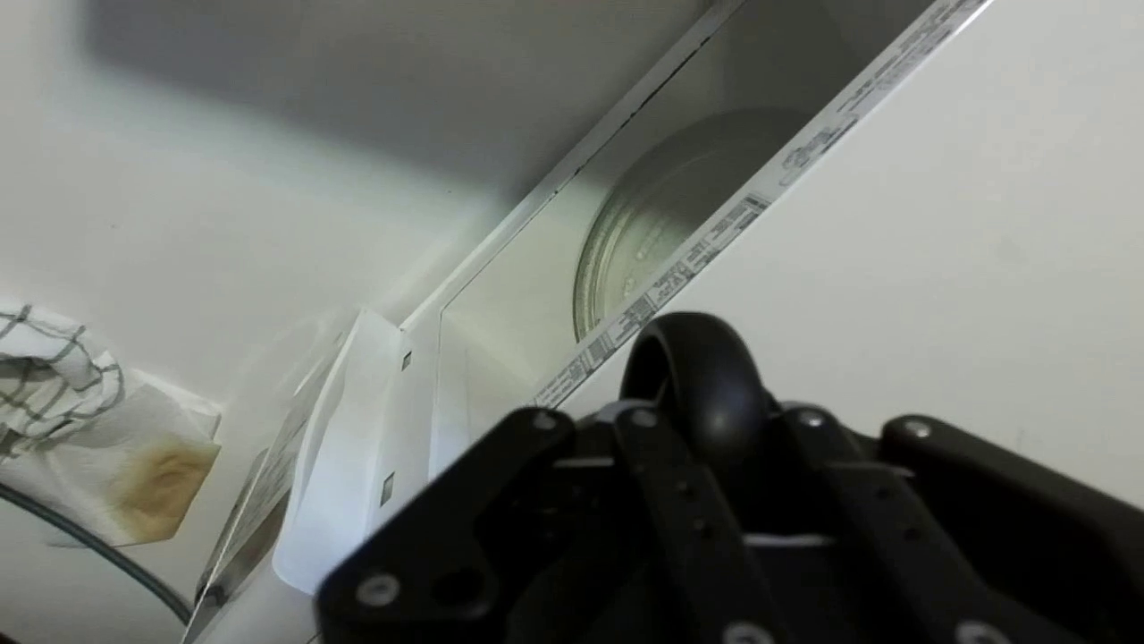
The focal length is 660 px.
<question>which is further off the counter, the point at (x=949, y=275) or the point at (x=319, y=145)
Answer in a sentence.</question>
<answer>The one that's higher is the point at (x=949, y=275).</answer>
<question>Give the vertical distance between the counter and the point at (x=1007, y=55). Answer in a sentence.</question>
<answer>Measured up from the counter, the point at (x=1007, y=55) is at 30 centimetres.</answer>
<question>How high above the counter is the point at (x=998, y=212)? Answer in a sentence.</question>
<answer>Measured up from the counter, the point at (x=998, y=212) is at 30 centimetres.</answer>
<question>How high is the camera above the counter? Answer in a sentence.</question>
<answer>The lens's height over the counter is 52 centimetres.</answer>
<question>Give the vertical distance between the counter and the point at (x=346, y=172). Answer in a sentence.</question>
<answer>The point at (x=346, y=172) is 0 centimetres above the counter.</answer>
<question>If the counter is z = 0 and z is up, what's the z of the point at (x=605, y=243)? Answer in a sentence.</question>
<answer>Relative to the counter, the height of the point at (x=605, y=243) is 4 centimetres.</answer>
